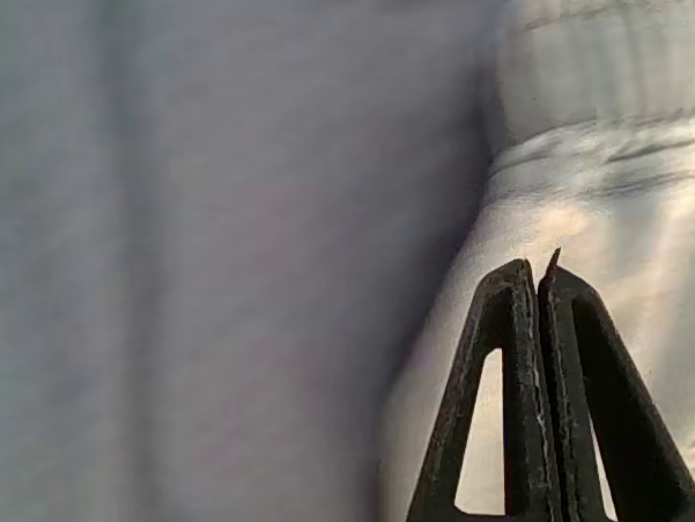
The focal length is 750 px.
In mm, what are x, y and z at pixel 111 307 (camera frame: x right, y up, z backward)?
(-48, -10, -165)

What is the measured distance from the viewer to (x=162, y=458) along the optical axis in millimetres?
175

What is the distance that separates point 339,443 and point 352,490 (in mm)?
14

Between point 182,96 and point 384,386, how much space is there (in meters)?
0.08

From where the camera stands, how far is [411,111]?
18.0 centimetres

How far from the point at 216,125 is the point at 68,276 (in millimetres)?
43

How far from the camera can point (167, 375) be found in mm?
172

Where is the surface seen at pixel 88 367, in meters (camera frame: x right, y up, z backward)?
(-0.053, -0.023, -0.166)

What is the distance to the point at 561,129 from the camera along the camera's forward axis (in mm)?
164

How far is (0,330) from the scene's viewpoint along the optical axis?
6.28 inches

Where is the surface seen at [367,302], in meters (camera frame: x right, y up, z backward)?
(0.005, -0.010, -0.184)

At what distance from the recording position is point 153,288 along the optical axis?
16.7 centimetres

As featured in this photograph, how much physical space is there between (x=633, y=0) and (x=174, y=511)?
15.5cm

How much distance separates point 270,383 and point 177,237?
1.56 inches

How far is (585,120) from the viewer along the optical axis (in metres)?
0.16

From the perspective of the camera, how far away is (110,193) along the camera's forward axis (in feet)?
0.53

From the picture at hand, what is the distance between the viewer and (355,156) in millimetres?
176
